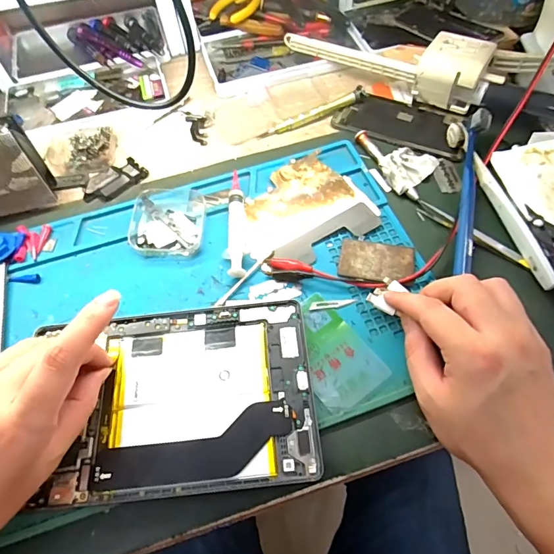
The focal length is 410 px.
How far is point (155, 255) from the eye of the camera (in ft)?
1.172

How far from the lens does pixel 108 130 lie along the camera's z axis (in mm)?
428

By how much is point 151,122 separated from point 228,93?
0.301ft

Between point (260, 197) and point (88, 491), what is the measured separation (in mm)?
265

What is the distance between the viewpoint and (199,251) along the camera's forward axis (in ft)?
1.176

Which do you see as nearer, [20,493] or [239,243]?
[20,493]

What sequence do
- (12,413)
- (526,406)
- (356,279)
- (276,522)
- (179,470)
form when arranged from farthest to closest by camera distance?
(276,522) → (356,279) → (179,470) → (526,406) → (12,413)

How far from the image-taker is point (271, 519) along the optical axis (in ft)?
3.072

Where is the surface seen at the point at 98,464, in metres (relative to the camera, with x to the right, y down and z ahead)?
(-0.118, 0.123, 0.270)

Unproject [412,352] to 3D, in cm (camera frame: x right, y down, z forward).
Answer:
(9.4, 5.3, 28.5)

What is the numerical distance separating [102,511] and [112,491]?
15mm

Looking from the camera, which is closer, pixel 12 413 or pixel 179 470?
pixel 12 413

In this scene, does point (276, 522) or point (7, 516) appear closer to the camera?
point (7, 516)

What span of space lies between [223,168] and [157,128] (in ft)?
0.336

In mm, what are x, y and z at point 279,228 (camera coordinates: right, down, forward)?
(3, -43, 363)

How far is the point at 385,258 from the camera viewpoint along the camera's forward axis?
34.3 centimetres

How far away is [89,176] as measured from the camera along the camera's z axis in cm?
41.5

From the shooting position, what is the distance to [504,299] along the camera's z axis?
265 millimetres

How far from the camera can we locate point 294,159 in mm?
400

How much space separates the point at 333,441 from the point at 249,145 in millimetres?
297

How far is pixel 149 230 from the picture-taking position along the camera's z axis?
0.362m

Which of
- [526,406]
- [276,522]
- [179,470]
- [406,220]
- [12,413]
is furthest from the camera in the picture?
[276,522]

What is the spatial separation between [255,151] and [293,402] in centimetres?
26.0
